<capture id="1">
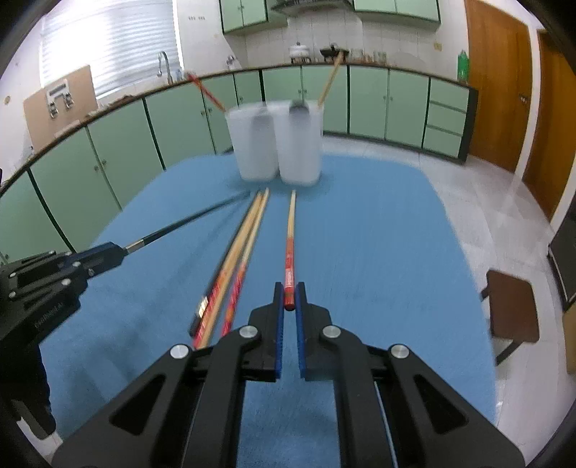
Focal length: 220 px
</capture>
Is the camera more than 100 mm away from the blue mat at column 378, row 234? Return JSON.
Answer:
{"answer": true}
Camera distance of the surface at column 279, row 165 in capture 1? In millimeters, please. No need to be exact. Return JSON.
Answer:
{"answer_mm": 349}
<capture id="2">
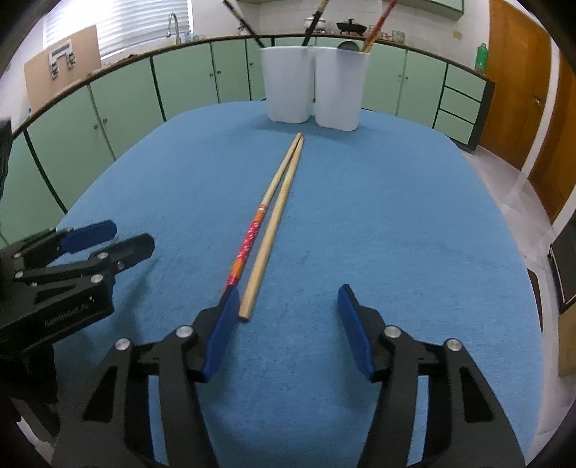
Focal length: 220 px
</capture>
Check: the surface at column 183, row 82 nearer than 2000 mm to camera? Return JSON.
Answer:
{"answer": true}
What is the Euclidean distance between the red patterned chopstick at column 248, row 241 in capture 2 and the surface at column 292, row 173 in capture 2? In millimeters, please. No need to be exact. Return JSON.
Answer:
{"answer_mm": 89}
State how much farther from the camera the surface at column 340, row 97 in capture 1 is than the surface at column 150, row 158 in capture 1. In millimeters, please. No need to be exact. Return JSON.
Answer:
{"answer_mm": 506}
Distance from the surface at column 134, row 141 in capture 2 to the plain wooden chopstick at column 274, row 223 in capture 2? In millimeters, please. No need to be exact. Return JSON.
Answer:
{"answer_mm": 1410}
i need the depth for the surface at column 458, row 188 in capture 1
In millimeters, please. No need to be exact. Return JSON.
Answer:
{"answer_mm": 1237}
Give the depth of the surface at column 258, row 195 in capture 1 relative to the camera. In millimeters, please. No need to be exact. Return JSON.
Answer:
{"answer_mm": 328}
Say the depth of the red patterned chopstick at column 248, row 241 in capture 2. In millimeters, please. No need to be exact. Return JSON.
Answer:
{"answer_mm": 151}
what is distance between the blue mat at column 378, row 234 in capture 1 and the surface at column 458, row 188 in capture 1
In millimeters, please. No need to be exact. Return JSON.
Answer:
{"answer_mm": 1538}
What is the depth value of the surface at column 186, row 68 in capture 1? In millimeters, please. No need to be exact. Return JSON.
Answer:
{"answer_mm": 1583}
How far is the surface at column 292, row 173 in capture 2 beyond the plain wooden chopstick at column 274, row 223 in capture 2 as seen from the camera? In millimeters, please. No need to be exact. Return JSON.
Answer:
{"answer_mm": 42}
